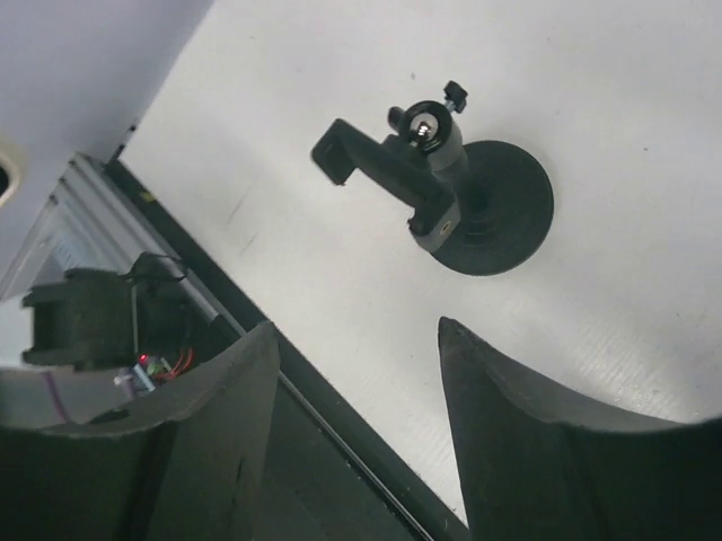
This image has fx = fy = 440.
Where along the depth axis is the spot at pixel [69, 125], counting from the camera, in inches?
22.8
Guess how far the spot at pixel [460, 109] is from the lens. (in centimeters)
22.3
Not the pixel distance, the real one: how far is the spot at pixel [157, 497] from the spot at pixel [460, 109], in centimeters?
21.4
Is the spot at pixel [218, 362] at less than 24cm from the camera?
yes
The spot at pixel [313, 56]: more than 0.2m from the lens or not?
yes
